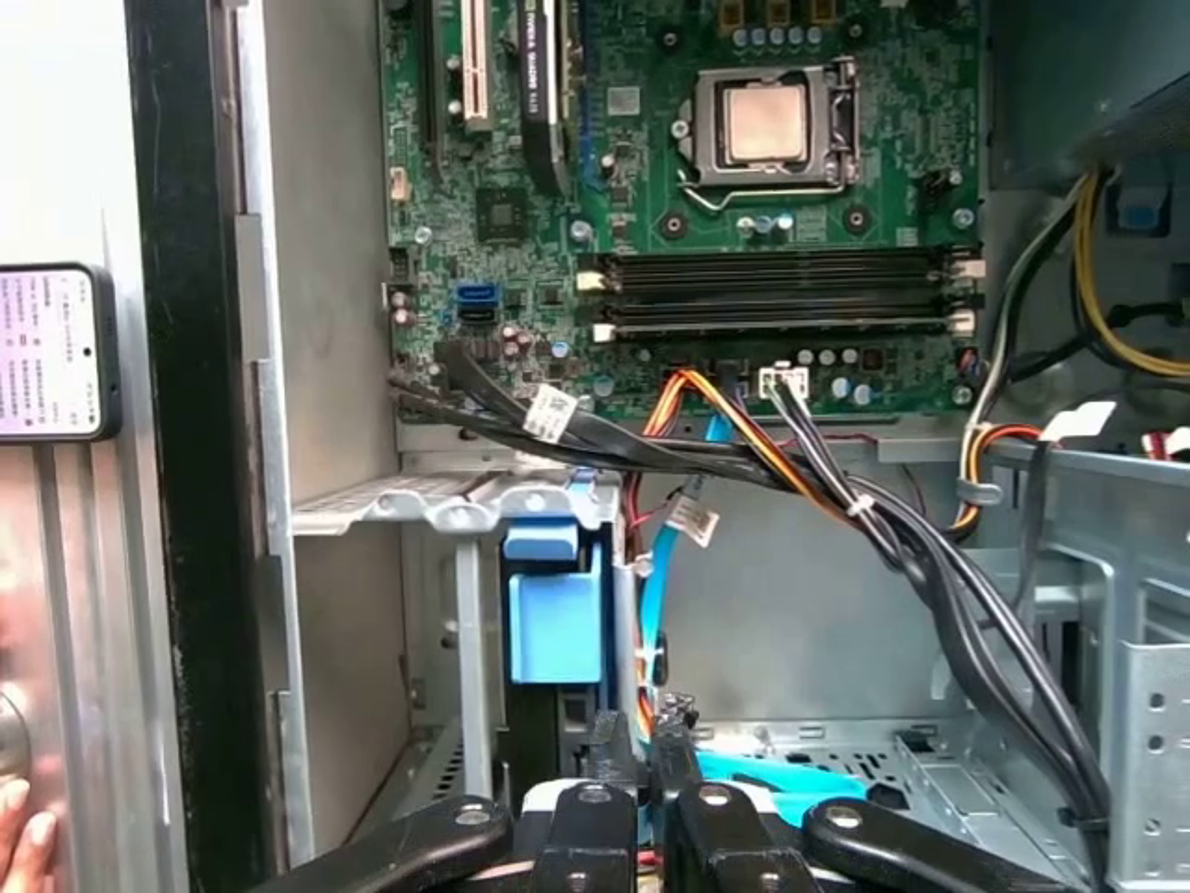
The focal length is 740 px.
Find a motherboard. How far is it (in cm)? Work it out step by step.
Position in the image: (642, 190)
Edges: (389, 210), (977, 210)
Span in pixels = 977 - 389 = 588 px
Physical span ~ 24.3 cm
Depth = focal length * physical span / span in pixels = 740 * 24.3 / 588 = 30.6 cm
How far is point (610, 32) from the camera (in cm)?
30.0
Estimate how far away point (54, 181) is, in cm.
33.0
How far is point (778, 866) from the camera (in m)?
0.09
